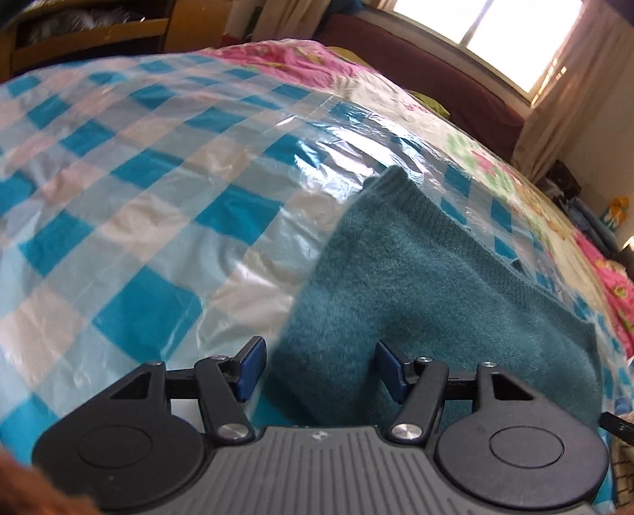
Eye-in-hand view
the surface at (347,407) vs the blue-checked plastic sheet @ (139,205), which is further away blue-checked plastic sheet @ (139,205)
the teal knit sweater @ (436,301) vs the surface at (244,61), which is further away surface at (244,61)
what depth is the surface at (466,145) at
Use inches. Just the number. 31.2
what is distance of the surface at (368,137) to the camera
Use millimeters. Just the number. 424
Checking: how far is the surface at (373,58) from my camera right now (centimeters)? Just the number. 161.5
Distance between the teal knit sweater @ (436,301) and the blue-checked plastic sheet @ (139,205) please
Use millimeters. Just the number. 243
